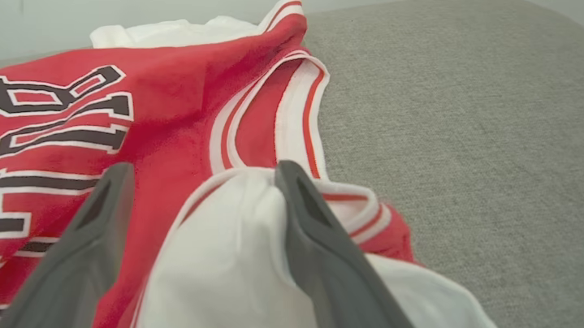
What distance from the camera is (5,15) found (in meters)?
0.399

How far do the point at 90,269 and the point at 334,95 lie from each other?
182mm

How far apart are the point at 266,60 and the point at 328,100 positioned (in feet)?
0.143

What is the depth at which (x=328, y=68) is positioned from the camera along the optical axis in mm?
259

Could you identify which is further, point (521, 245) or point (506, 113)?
point (506, 113)

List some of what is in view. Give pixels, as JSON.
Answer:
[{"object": "white sleeve", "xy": [218, 280]}]

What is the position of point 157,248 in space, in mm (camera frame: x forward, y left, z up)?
(141, 50, -31)

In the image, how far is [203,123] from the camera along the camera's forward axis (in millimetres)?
196

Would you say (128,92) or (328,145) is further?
(328,145)

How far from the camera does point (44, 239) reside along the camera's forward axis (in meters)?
0.135

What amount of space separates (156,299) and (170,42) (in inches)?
9.13

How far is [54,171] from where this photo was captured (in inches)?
5.34

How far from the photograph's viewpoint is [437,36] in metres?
0.301

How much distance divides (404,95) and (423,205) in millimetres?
83

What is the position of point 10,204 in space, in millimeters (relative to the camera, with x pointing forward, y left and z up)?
(122, 97, -14)

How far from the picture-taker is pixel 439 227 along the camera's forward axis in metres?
0.169

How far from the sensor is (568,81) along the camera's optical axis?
259 mm

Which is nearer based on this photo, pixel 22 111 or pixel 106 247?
pixel 106 247
